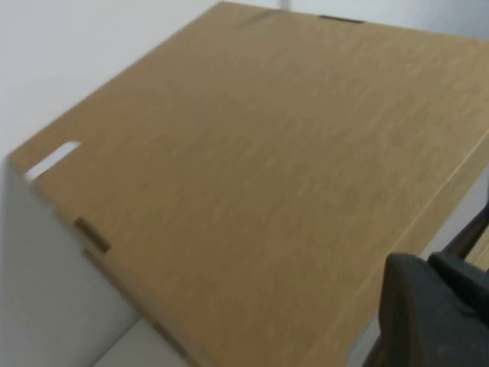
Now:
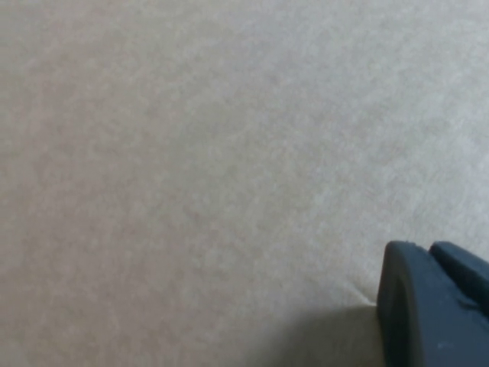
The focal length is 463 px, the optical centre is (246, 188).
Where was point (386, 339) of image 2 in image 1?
on the gripper
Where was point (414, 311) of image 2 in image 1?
on the gripper
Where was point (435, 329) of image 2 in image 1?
on the gripper
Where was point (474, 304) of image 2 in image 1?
on the gripper
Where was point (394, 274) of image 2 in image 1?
on the gripper
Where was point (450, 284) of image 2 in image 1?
on the gripper
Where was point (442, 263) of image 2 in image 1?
on the gripper
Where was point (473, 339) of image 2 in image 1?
on the gripper
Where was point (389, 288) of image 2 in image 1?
on the gripper
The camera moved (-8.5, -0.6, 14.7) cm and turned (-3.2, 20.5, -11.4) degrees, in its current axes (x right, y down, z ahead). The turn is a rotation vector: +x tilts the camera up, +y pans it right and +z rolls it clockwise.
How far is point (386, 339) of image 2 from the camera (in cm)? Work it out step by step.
Match in image 1: it moves with the camera, so can't triangulate
Depth by eye ≈ 11.4 cm
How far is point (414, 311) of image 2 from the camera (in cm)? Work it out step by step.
Match in image 1: it moves with the camera, so can't triangulate
Depth by eye ≈ 8.7 cm
